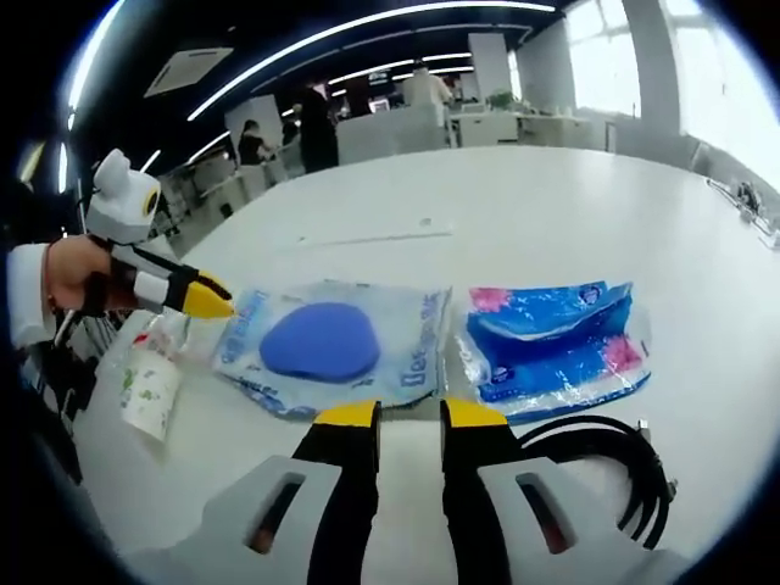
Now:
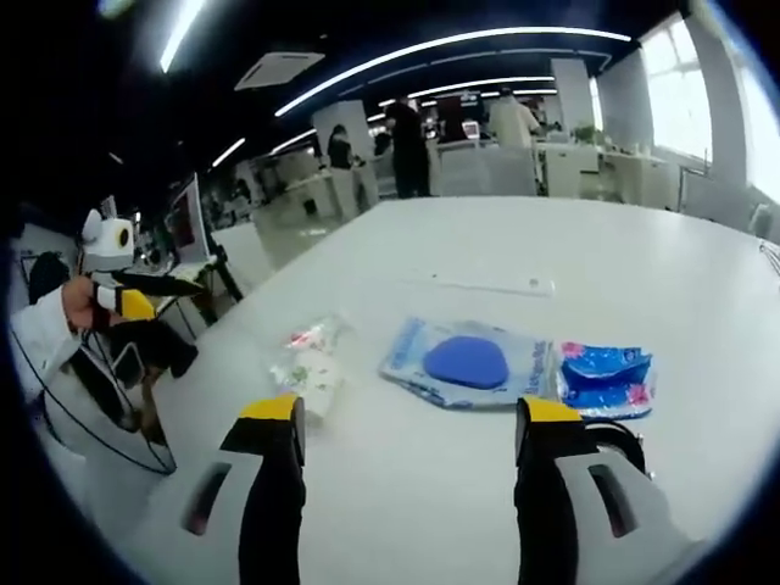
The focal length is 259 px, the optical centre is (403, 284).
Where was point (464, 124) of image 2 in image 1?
[374, 103]
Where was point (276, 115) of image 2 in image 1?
[188, 120]
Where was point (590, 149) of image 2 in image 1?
[507, 114]
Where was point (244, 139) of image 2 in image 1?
[159, 151]
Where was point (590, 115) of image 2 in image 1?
[508, 86]
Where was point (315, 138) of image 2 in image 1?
[228, 140]
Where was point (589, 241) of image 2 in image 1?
[503, 177]
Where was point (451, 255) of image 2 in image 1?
[329, 215]
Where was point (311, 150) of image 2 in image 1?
[226, 154]
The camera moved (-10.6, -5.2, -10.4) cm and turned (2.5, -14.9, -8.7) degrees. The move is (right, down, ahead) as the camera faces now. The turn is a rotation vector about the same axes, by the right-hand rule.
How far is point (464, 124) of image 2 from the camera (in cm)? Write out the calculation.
Match in image 1: (374, 103)
Lens distortion: too large to triangulate
Estimated depth ≈ 271.2 cm
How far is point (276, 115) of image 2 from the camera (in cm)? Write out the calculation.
Match in image 1: (188, 120)
Lens distortion: too large to triangulate
Estimated depth ≈ 406.8 cm
